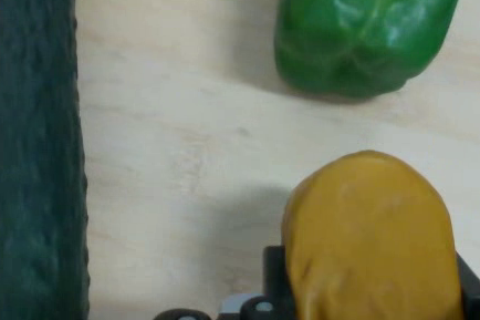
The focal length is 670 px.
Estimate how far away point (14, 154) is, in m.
0.21
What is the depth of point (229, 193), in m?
0.26
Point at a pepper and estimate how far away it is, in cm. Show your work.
Position in the image: (367, 4)
Edges: (277, 18), (451, 18)
Size in pixels = 451 - 277 = 174 px
True size: about 6.2 cm
Distance = focal length * true size / size in pixels = 670 * 6.2 / 174 = 23.9 cm
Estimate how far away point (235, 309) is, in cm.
15.9
